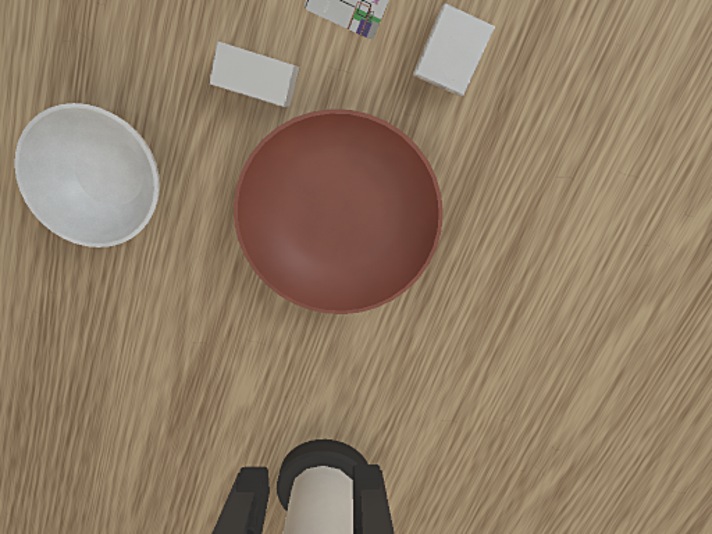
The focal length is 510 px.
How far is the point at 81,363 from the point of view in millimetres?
467

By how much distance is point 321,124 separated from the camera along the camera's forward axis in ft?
1.218

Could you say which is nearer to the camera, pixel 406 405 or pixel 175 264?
pixel 175 264

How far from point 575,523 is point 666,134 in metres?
0.375

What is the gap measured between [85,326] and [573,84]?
0.447m

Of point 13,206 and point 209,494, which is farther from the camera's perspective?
point 209,494

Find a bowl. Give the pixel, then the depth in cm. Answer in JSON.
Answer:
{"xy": [338, 212], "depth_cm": 41.1}

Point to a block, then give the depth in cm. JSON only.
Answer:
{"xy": [253, 74], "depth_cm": 35.5}

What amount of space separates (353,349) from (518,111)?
0.775 ft

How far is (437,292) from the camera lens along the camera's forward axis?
17.13 inches

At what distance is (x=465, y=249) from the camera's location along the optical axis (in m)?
0.422

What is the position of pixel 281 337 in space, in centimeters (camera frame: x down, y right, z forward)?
(6.2, -6.5, 45.3)

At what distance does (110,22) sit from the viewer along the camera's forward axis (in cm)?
37.5

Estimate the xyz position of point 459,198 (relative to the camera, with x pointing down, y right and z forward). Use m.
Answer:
(-0.055, 0.082, 0.409)

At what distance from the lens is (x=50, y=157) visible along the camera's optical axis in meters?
0.391

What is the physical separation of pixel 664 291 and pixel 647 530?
256mm

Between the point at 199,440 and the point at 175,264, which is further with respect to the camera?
the point at 199,440

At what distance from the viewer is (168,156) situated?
0.404m

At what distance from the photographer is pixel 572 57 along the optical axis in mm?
373
